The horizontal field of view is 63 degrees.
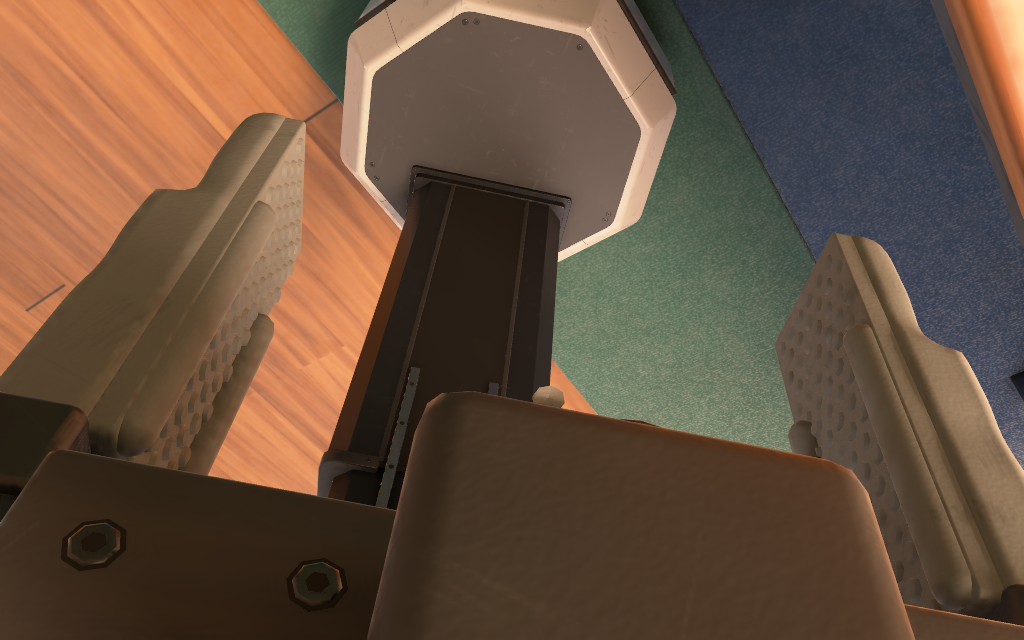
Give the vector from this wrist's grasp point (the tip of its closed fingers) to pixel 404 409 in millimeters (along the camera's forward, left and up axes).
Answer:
(736, 123, -110)

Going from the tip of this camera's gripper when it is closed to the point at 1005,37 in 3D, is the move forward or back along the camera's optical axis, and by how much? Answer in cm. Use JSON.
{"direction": "forward", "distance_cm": 26.7}

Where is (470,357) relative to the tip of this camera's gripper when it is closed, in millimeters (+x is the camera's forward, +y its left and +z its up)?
(824, 57, -59)

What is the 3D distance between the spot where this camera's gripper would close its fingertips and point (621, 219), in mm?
1172

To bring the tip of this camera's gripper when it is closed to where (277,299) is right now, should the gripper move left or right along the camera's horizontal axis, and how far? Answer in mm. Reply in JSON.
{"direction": "left", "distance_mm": 50}

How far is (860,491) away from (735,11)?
1.400 metres

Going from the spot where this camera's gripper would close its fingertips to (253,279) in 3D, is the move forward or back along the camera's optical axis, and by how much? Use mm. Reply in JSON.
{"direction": "back", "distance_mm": 26}

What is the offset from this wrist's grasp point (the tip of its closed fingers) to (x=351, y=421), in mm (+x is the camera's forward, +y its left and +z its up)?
(722, 177, -121)

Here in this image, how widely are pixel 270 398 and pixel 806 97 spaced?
1.327m

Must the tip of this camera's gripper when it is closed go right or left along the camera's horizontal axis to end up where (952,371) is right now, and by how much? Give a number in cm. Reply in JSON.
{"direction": "right", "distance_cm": 5.6}

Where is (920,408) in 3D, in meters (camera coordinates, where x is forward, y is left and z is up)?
(0.116, -0.057, -0.012)

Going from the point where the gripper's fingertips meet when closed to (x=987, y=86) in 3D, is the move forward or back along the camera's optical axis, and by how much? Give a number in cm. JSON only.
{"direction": "forward", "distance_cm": 30.0}

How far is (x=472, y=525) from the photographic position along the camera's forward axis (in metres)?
0.048

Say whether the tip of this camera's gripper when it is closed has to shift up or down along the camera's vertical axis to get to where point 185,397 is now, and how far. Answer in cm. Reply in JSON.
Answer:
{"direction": "down", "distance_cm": 2.5}

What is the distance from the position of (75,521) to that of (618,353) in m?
1.733

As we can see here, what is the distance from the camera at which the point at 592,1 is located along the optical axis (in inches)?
44.96

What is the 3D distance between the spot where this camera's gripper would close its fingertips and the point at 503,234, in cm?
104.2

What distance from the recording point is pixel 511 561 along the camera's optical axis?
0.153 feet

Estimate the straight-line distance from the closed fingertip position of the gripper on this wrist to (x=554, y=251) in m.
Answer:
1.061

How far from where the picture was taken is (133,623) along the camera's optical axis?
0.062m
